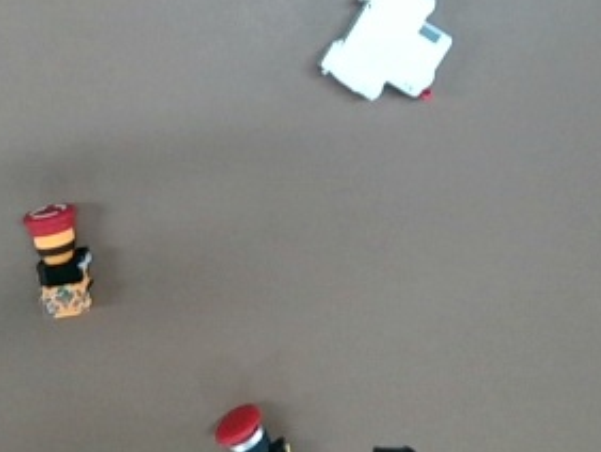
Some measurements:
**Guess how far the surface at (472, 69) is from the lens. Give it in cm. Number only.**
58.8

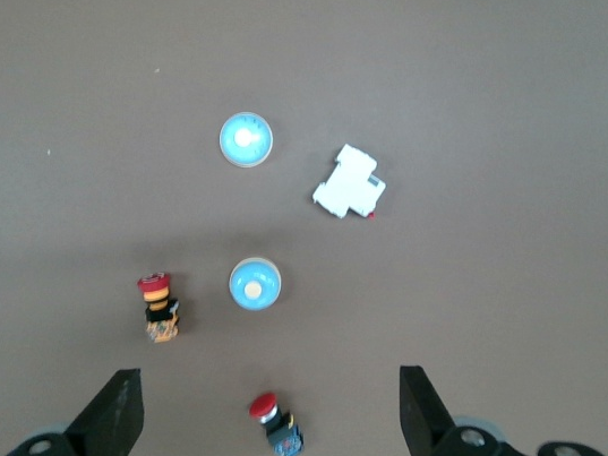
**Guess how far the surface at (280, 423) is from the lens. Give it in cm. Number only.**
55.7

